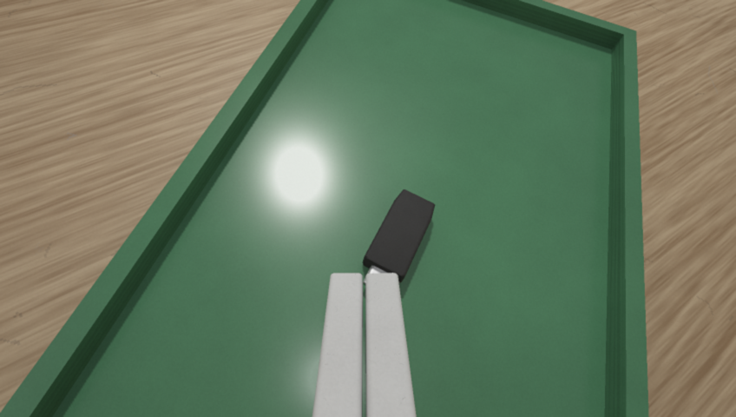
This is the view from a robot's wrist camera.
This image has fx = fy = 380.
* **the plug at (399,235) distance from viewpoint:** 13.2 cm
* **the spot at (536,197) vs the spot at (187,31) nearer:** the spot at (536,197)
* **larger camera distance the spot at (375,69) or the tray at (320,189):** the spot at (375,69)
* **direct distance the tray at (320,189)–the plug at (399,235):** 3.6 cm
